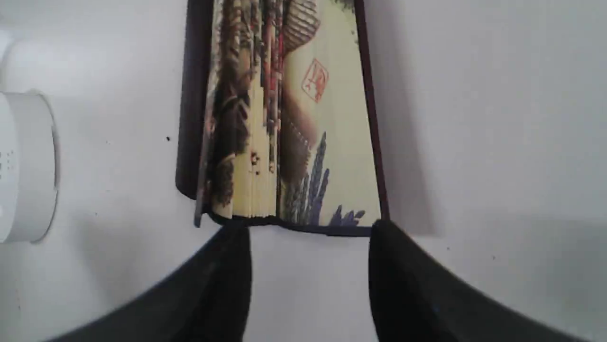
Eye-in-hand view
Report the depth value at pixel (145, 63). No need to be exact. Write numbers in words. twelve inches
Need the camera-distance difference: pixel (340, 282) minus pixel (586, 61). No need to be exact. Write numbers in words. two inches
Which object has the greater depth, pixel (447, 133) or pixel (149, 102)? pixel (149, 102)
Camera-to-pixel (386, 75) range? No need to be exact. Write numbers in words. seven inches
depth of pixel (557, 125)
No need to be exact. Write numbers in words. five inches
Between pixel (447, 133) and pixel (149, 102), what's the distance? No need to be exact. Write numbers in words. eight inches
